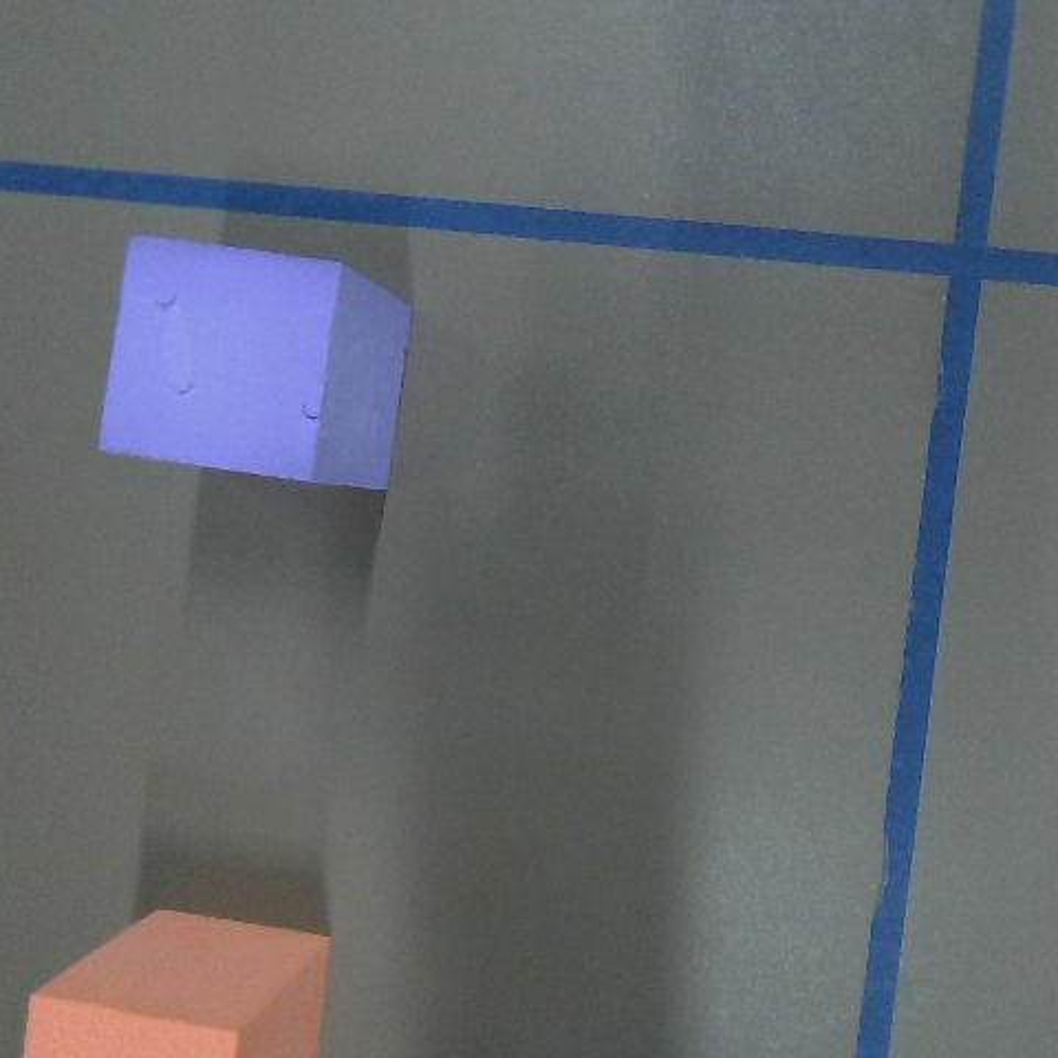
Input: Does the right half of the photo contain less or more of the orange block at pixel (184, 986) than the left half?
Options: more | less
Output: less
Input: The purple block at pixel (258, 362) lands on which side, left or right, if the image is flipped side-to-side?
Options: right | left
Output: right
